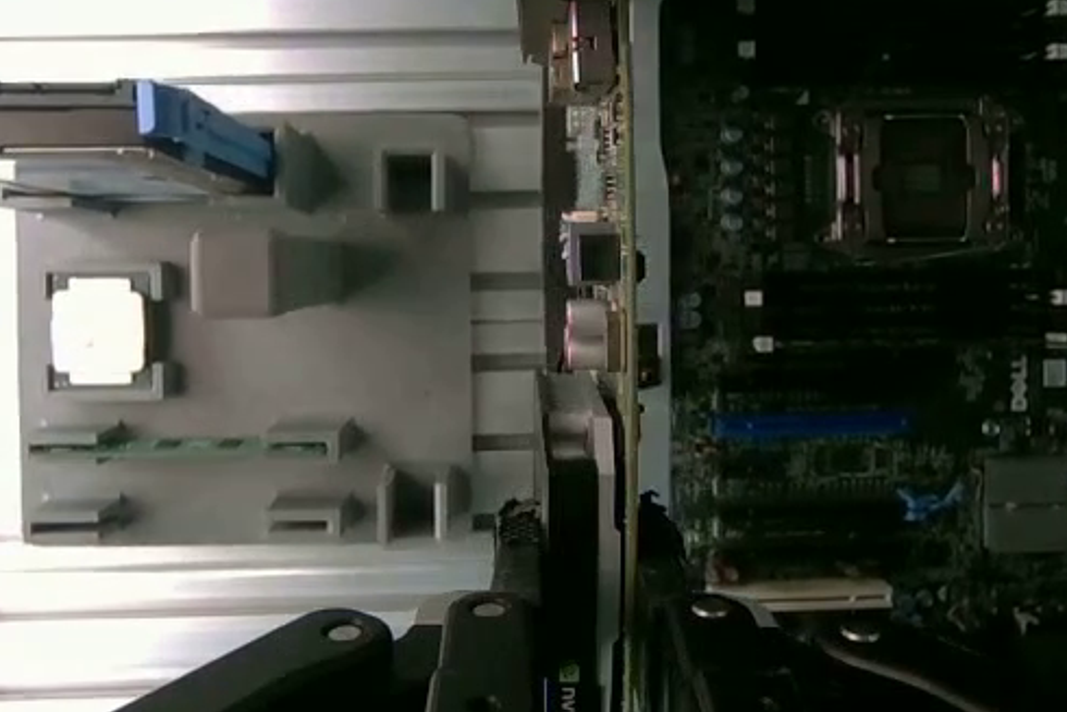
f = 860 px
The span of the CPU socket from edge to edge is 8.5 centimetres.
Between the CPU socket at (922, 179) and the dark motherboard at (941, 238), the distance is 3.0 centimetres.
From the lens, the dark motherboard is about 40.7 centimetres away.
